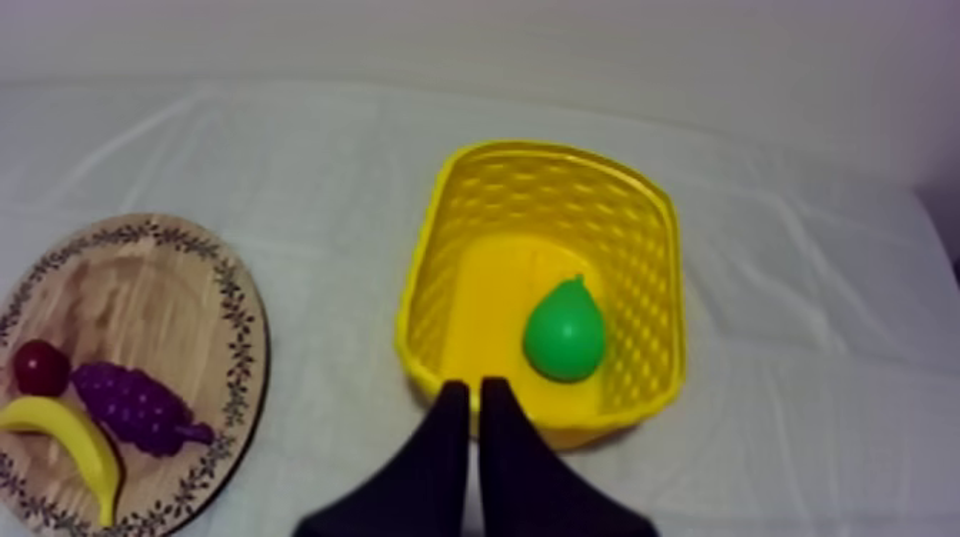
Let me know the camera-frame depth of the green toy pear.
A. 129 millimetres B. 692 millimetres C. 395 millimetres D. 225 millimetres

C

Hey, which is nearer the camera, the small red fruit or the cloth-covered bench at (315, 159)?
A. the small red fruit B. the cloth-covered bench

A

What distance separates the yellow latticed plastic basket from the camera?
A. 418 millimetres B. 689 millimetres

A

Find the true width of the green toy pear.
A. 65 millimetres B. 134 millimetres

A

